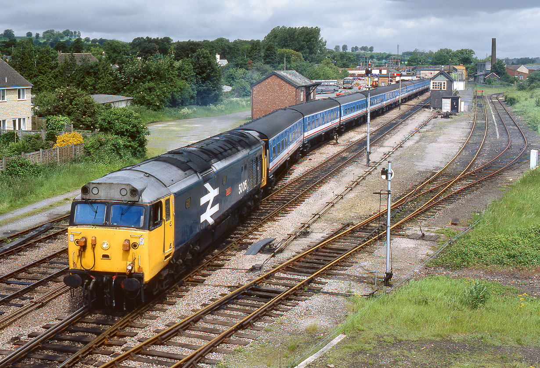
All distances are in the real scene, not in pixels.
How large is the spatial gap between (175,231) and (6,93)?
34311mm

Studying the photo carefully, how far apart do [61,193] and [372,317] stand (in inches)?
831

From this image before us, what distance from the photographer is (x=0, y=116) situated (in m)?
42.6

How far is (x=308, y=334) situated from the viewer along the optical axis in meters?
13.2

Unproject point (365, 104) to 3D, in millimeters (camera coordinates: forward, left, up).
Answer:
(59219, -10125, 8488)

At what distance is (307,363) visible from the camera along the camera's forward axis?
37.6 feet

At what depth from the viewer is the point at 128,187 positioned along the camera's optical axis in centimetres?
1344

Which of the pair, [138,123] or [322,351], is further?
[138,123]

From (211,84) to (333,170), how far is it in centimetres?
4550

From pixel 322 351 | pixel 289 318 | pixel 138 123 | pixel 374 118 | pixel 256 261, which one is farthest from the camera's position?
pixel 374 118

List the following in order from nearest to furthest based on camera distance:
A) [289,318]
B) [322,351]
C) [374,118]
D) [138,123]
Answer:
1. [322,351]
2. [289,318]
3. [138,123]
4. [374,118]

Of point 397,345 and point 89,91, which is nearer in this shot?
point 397,345

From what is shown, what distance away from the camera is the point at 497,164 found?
37.1 meters

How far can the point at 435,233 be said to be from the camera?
22.4 metres

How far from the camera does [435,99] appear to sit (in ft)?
245

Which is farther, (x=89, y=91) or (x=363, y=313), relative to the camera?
(x=89, y=91)

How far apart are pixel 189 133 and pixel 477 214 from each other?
106 ft

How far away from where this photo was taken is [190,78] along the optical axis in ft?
245

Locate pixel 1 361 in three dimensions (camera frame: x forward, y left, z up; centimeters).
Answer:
(1155, 559, -368)

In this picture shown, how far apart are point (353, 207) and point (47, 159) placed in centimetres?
1790

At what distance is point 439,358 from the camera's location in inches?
462

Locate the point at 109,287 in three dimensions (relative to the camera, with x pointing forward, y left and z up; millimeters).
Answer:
(13883, 4007, -2582)

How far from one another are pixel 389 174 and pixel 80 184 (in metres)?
20.7
